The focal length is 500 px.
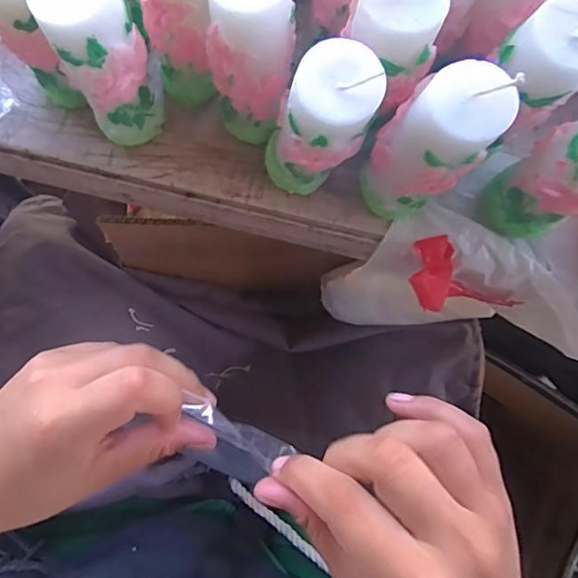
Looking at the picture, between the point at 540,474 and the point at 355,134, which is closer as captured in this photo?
the point at 355,134

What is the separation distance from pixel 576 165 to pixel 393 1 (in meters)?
0.108

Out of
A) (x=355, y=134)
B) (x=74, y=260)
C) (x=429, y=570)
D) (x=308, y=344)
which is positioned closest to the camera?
(x=429, y=570)

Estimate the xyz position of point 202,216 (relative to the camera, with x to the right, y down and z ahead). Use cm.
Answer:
(-5.7, -4.8, 32.2)

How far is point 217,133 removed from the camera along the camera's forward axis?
30.7 centimetres

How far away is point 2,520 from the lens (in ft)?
0.727

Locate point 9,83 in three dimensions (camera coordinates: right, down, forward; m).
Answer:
(-0.179, -0.132, 0.295)

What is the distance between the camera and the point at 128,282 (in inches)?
18.49

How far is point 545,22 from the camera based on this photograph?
22.0 cm

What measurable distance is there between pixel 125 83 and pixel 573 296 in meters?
0.281

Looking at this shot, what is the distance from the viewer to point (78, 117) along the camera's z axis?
30.2 centimetres

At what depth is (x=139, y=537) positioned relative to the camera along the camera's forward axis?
1.331 ft

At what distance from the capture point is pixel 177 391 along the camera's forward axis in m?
0.224

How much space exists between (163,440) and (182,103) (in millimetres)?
200

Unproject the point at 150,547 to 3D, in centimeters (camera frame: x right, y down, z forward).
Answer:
(-11.1, 20.4, 39.8)

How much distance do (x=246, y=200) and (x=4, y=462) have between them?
189 millimetres

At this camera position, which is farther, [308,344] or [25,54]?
[308,344]

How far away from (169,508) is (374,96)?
38.6cm

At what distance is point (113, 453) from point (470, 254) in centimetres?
22.6

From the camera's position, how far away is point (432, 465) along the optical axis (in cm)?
20.8

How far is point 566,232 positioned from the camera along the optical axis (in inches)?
12.29

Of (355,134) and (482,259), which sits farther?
(482,259)

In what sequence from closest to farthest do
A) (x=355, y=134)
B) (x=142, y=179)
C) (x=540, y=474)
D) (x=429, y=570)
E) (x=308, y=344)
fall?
(x=429, y=570), (x=355, y=134), (x=142, y=179), (x=308, y=344), (x=540, y=474)
